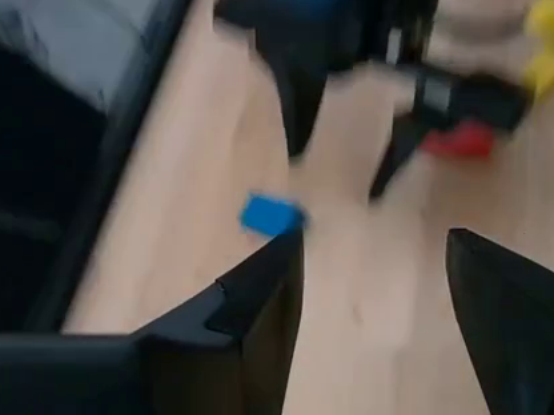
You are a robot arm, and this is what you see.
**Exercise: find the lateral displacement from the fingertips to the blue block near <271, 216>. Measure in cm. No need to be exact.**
Roughly 6 cm to the left.

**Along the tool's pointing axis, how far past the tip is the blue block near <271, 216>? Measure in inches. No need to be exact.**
Estimated 8 in.

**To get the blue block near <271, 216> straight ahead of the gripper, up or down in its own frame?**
Go down.

